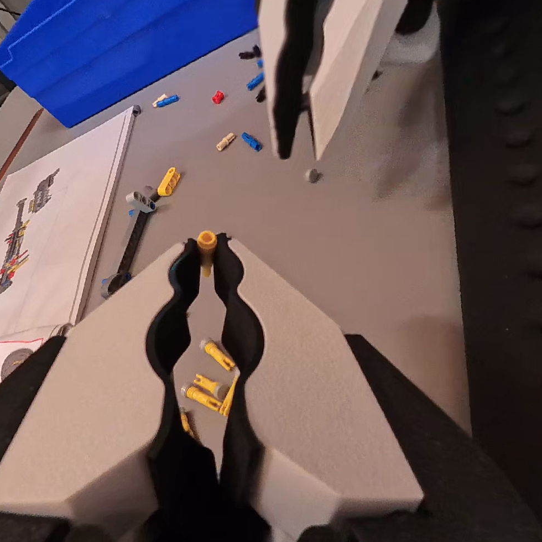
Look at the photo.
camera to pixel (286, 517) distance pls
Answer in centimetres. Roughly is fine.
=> 7 centimetres
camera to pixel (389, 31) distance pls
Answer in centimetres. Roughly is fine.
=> 18 centimetres
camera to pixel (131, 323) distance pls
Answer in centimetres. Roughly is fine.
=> 10 centimetres
